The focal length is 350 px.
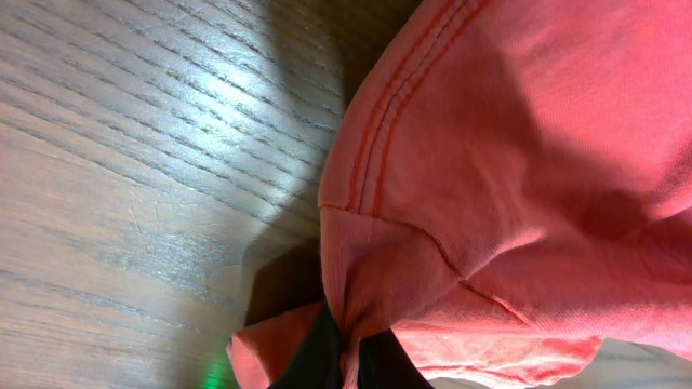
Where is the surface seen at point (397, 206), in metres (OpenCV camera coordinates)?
(0.016, 0.004, 0.114)

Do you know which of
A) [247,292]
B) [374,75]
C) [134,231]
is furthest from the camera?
[247,292]

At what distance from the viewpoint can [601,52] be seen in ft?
0.34

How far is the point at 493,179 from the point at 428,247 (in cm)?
3.3

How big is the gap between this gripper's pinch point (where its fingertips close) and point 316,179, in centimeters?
5.0

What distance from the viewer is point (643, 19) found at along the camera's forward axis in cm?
10.0

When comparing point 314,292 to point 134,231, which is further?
point 314,292

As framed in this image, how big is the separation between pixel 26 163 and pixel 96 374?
13.7 centimetres

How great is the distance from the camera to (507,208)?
0.418ft

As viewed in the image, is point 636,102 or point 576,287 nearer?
point 636,102

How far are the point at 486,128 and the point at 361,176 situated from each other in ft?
0.15

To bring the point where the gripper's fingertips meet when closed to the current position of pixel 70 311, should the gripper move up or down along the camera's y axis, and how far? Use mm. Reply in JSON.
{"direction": "down", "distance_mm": 19}

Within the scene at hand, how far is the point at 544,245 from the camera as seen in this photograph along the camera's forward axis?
14.2 cm

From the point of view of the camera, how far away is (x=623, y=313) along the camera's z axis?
153mm

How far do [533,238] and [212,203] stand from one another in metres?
0.12

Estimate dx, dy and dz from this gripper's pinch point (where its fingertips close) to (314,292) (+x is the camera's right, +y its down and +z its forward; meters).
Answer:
(-0.015, 0.011, 0.066)

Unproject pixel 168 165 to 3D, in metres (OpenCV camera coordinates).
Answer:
(-0.060, -0.010, 0.116)

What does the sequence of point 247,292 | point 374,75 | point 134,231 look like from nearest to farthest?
point 374,75 → point 134,231 → point 247,292

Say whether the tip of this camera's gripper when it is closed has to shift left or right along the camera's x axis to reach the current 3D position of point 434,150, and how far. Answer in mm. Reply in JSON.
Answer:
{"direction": "right", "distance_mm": 28}

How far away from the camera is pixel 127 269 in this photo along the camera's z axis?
143mm

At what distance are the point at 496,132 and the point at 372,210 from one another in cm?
4.9

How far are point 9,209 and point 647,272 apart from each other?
254 millimetres

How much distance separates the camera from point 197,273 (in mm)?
148

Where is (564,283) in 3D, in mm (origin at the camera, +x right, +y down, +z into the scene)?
(91, 37, 146)

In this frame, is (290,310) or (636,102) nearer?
(636,102)

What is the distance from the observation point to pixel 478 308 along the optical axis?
0.14 metres

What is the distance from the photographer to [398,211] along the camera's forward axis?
11.4 cm
